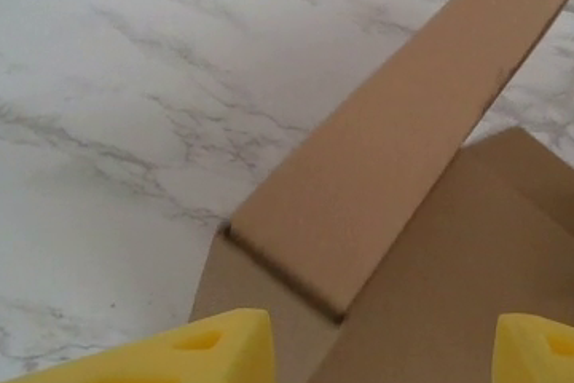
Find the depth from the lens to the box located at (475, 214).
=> 431 mm
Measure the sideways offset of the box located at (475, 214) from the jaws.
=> 60 mm to the right
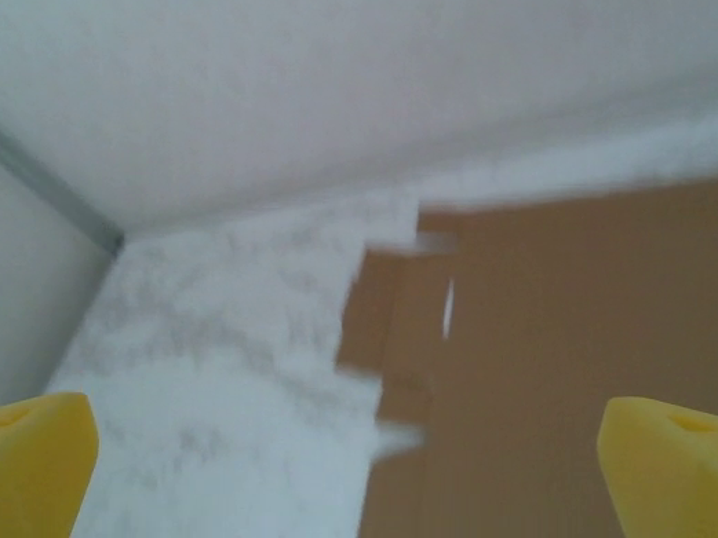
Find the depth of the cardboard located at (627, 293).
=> 464 mm
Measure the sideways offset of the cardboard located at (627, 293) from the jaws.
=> 240 mm to the right
